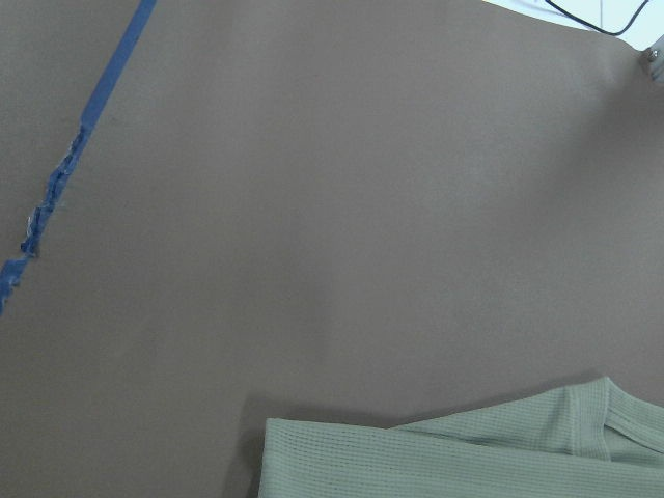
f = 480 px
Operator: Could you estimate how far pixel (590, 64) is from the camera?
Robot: 371 millimetres
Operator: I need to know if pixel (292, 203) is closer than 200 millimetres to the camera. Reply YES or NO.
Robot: NO
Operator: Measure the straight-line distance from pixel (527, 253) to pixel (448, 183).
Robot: 66 millimetres
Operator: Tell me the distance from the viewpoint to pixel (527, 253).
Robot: 304 millimetres
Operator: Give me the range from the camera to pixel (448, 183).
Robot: 312 millimetres
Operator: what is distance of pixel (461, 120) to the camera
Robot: 331 millimetres
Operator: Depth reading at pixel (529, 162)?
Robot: 329 millimetres
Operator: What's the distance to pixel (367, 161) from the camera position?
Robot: 307 millimetres
